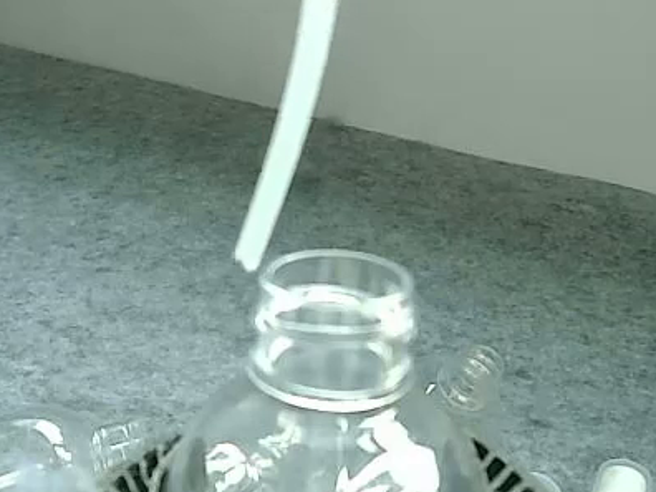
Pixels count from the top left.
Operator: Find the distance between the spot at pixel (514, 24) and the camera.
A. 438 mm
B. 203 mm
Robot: A
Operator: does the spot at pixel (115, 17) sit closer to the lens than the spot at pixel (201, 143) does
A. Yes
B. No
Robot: B
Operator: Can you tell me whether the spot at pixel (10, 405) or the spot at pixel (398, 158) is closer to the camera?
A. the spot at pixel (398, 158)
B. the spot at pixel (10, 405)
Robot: B
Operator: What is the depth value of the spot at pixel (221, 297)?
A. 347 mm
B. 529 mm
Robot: A
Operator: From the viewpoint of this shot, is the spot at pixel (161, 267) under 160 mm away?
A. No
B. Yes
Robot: A
